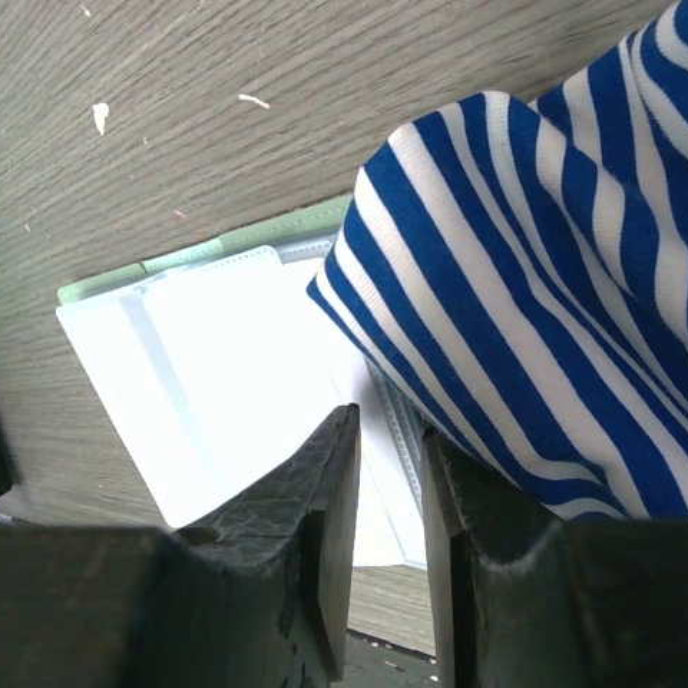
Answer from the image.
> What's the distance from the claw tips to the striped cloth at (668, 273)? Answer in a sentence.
The Euclidean distance from the gripper fingertips to the striped cloth is 8.2 cm.
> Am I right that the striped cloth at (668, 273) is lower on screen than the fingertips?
No.
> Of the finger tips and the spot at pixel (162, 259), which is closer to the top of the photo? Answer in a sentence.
The spot at pixel (162, 259) is nearer the top of the photo than the finger tips.
